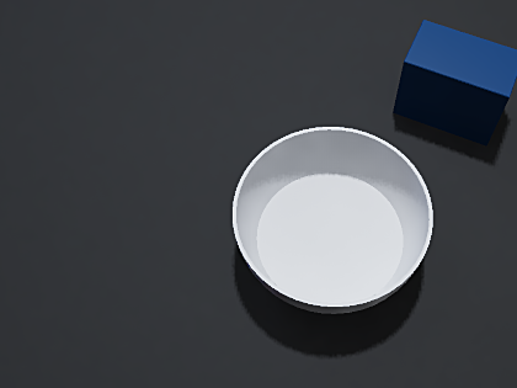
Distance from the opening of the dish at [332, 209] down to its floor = 0.03 m
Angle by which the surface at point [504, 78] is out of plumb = 90°
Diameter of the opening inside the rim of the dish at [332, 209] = 0.10 m
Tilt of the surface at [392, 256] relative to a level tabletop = 0°
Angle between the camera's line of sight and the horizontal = 62°
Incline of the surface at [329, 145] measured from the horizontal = 78°
